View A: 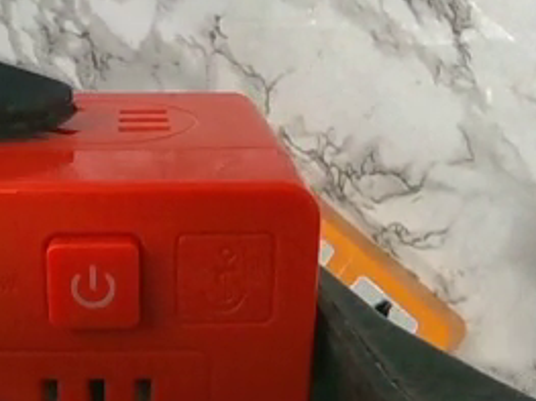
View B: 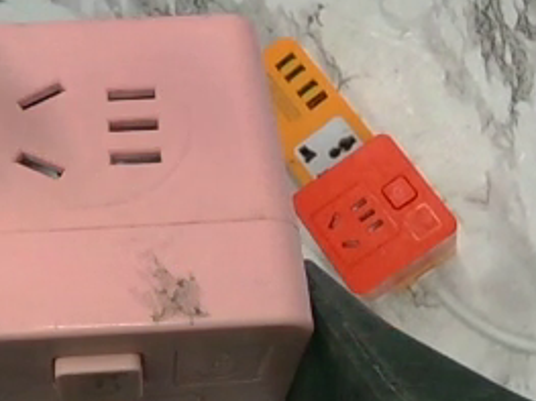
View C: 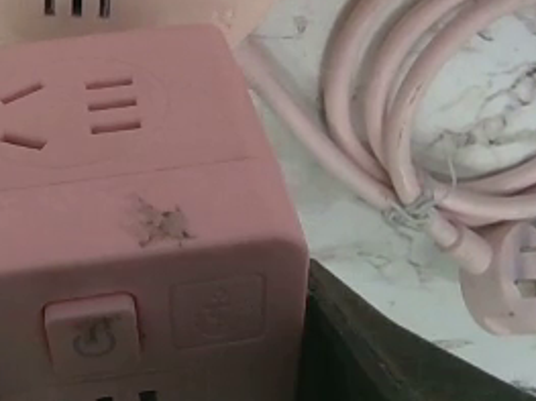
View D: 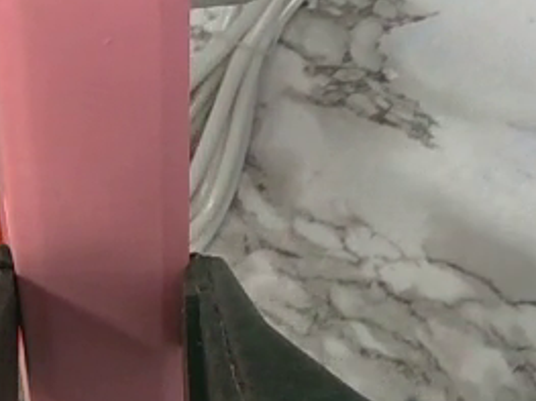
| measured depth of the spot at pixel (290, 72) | 14.7 inches. |
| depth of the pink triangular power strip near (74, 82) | 4.5 inches. |
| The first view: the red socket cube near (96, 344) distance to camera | 4.1 inches. |
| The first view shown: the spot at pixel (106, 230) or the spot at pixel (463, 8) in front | The spot at pixel (106, 230). |
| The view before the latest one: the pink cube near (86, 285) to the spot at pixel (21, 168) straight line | 0.9 inches. |
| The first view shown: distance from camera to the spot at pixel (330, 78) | 16.5 inches. |
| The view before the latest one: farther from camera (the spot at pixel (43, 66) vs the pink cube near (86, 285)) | The spot at pixel (43, 66). |
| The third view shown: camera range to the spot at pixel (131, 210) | 4.1 inches. |
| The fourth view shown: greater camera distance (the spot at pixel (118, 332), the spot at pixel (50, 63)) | The spot at pixel (118, 332). |
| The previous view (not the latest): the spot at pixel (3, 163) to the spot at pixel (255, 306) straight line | 1.6 inches. |
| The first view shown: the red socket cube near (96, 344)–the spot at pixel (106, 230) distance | 0.6 inches. |
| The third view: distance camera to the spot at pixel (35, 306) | 3.9 inches. |
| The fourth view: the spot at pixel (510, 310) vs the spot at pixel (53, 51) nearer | The spot at pixel (53, 51). |
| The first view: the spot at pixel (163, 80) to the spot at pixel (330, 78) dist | 4.0 inches. |
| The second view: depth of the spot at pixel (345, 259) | 15.5 inches. |
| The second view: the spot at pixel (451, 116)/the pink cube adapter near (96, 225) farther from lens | The spot at pixel (451, 116). |
